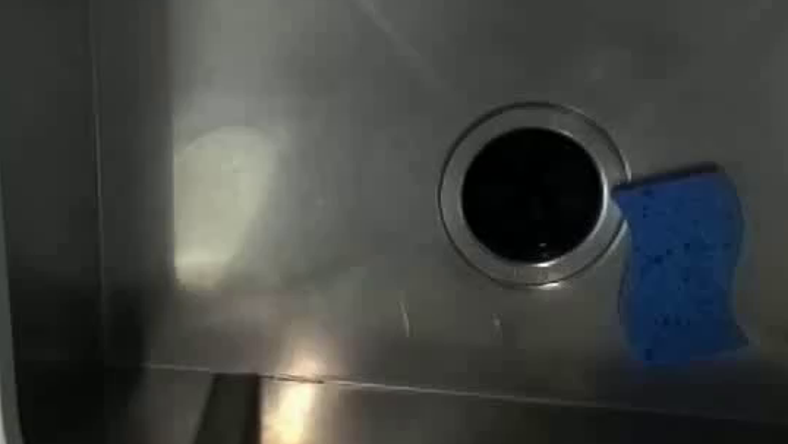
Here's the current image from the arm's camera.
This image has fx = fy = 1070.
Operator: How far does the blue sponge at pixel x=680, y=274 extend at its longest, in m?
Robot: 0.129 metres.
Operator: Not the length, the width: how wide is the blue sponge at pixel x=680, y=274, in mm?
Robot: 70 millimetres.
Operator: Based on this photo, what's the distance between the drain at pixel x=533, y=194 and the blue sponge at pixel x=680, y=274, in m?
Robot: 0.104 metres.
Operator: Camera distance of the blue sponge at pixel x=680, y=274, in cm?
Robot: 66.8 centimetres.
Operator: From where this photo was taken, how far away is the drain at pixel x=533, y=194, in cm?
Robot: 66.9 centimetres.
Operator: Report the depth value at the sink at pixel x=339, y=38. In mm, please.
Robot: 651 millimetres.
